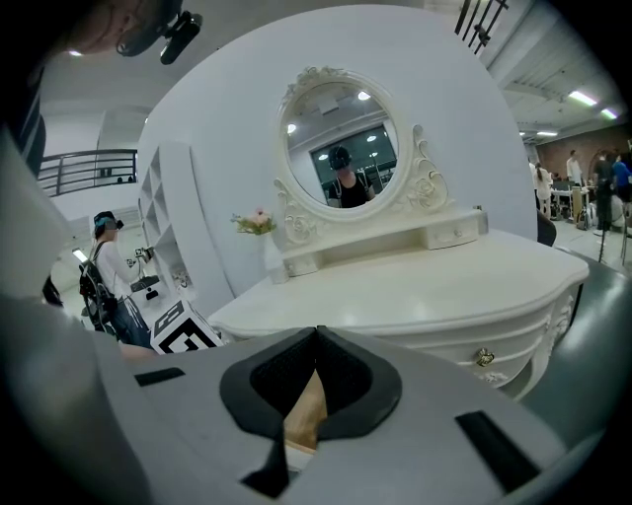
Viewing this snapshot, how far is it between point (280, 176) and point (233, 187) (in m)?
0.343

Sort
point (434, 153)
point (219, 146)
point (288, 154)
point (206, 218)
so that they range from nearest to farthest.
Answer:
1. point (434, 153)
2. point (288, 154)
3. point (219, 146)
4. point (206, 218)

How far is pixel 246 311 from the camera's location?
39.5cm

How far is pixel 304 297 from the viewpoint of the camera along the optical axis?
14.78 inches

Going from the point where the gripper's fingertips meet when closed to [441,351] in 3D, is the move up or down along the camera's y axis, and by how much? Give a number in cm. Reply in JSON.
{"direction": "down", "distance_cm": 10.7}

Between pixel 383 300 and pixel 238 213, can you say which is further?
pixel 238 213

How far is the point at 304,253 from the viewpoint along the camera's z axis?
52.4cm

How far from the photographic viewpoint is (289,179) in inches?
22.80

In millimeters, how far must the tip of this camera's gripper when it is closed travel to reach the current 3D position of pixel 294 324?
190

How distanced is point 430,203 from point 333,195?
1.163ft

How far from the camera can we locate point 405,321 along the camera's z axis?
18.7 centimetres

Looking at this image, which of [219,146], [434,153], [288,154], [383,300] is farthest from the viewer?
[219,146]

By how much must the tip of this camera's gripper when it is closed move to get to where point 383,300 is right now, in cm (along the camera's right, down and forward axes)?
(13.1, 3.4, 15.0)

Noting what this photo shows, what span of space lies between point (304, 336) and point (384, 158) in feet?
1.977

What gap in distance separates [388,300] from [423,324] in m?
0.083

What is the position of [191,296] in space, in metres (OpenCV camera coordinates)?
(-0.843, 0.290, 0.810)

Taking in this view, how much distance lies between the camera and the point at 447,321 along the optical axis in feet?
0.497

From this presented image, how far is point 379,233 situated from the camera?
16.72 inches

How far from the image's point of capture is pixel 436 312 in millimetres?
174

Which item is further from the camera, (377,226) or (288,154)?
(288,154)

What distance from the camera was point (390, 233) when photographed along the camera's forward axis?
16.05 inches

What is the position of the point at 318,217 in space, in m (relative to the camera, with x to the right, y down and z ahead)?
(0.008, -0.143, 0.582)

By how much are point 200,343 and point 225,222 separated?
2.837 ft

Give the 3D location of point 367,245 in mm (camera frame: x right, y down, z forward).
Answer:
(187, -30, 527)

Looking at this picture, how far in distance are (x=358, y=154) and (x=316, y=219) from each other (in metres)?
0.303

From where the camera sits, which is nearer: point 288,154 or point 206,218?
point 288,154

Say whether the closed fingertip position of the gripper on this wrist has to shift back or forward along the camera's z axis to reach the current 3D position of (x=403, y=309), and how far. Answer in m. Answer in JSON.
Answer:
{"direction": "forward", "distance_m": 0.106}
